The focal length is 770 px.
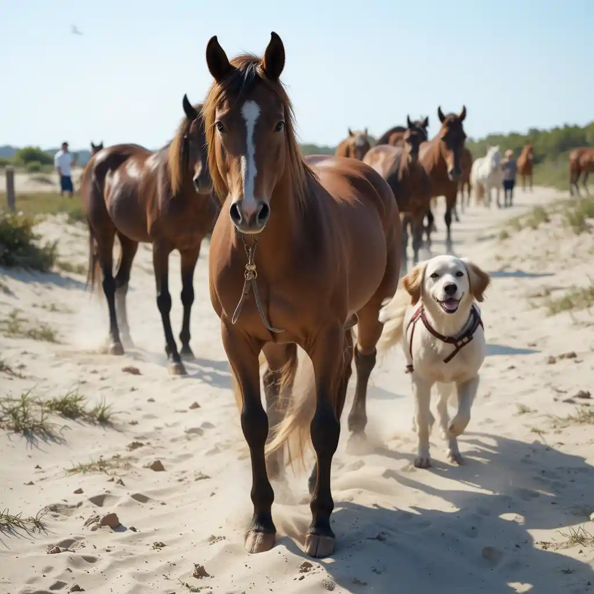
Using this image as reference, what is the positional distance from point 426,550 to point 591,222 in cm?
1115

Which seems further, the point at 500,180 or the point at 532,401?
the point at 500,180

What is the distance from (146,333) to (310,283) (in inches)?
244

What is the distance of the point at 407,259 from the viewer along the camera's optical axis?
13.7m

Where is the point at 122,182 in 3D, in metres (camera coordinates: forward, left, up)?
(8.43, 1.90, 1.25)

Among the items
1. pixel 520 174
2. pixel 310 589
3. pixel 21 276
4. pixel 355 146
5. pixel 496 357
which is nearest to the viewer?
pixel 310 589

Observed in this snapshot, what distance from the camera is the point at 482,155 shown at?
59281mm

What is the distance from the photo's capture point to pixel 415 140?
41.4 ft

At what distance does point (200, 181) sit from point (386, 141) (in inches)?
416

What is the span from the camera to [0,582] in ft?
11.2

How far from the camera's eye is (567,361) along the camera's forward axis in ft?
22.7

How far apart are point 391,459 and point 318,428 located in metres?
1.43

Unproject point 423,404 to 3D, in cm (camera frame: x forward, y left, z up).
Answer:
(489, -80, -68)

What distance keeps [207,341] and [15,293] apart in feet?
8.81

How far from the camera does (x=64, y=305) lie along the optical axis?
10133 millimetres

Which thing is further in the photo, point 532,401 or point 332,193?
point 532,401

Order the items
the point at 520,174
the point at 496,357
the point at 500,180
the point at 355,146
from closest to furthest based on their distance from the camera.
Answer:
the point at 496,357 < the point at 355,146 < the point at 500,180 < the point at 520,174

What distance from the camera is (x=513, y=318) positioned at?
923cm

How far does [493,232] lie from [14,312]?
12.5m

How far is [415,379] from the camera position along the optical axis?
4938 mm

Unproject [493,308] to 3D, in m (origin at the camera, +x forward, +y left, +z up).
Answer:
(9.94, -2.53, -0.15)

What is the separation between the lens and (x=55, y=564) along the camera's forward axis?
360 cm

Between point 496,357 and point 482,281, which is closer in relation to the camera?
point 482,281
